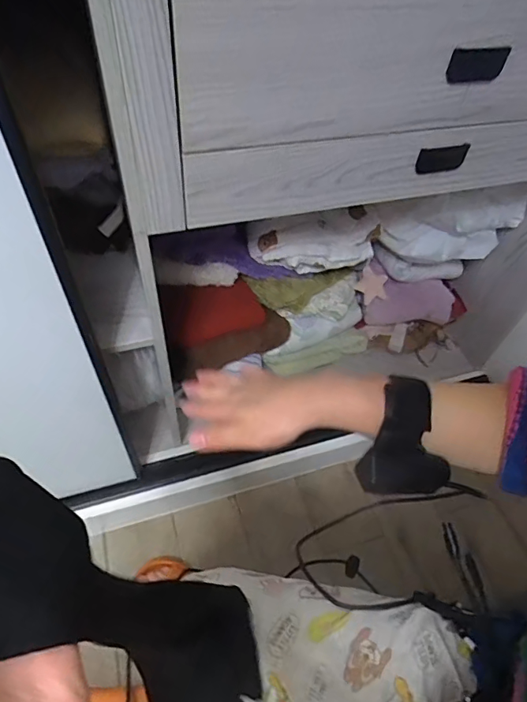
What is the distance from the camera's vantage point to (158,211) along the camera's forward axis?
1.757 ft

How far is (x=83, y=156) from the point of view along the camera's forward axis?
665 millimetres

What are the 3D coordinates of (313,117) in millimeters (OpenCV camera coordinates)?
(55, -256, 501)

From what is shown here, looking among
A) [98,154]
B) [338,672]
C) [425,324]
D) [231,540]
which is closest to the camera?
[338,672]

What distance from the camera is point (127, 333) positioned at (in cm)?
71.1

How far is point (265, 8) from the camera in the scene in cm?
39.3

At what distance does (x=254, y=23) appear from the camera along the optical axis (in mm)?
402

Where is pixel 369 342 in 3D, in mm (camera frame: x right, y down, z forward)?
(279, -22, 1200)

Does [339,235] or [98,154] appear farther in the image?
[339,235]

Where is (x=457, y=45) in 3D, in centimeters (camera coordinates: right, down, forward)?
(20.6, -32.5, 48.6)

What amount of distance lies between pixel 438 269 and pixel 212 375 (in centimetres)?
81.4

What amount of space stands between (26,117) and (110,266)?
25.8cm

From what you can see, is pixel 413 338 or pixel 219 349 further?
pixel 413 338

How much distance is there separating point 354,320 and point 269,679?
0.826 meters

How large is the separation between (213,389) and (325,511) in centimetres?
71.5

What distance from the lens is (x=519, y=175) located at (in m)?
0.678

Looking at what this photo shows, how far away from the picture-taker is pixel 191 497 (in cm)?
103.2

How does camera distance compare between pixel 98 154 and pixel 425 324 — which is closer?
pixel 98 154

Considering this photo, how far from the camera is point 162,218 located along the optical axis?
543 mm

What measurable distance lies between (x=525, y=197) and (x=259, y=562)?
0.934 meters

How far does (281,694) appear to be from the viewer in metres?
0.450

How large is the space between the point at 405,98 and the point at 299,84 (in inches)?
5.13

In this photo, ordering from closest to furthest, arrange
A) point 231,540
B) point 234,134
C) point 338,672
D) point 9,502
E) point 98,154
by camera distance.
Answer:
1. point 9,502
2. point 338,672
3. point 234,134
4. point 98,154
5. point 231,540
